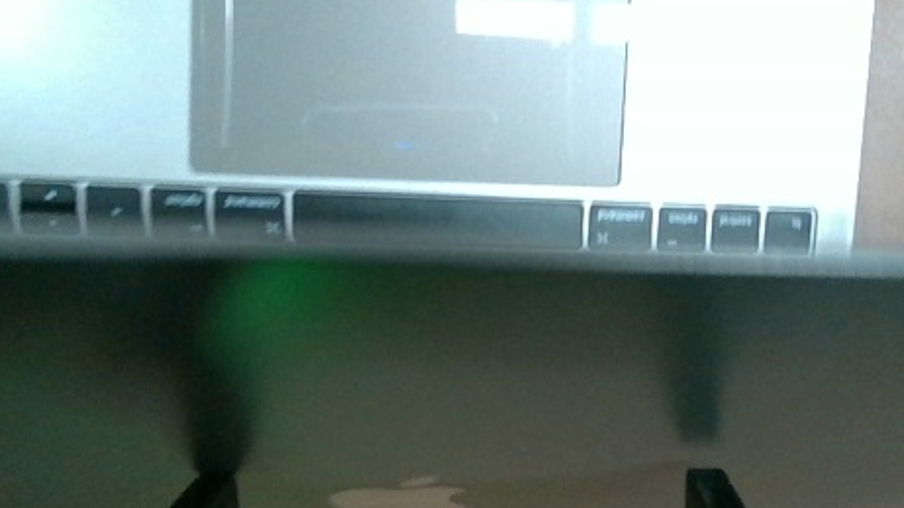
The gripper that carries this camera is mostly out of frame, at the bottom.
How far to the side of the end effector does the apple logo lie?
40mm left
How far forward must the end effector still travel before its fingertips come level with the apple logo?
80mm
